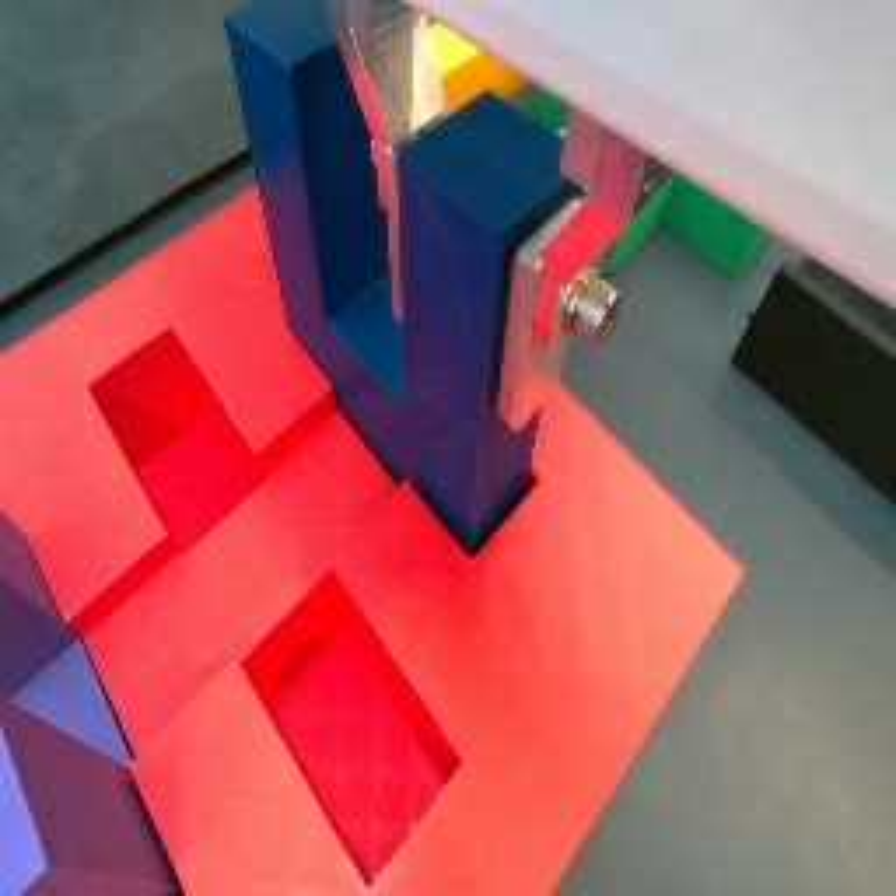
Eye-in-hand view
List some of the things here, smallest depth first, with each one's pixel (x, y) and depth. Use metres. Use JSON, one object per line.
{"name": "purple block", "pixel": [71, 817], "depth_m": 0.106}
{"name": "purple block", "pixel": [68, 694], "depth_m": 0.164}
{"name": "red board with slots", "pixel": [313, 687], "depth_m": 0.198}
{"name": "black block", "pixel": [824, 348], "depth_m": 0.244}
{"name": "green block", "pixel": [705, 222], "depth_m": 0.310}
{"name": "green block", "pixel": [649, 218], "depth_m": 0.312}
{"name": "yellow block", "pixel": [467, 71], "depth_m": 0.340}
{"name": "green block", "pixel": [544, 106], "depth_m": 0.369}

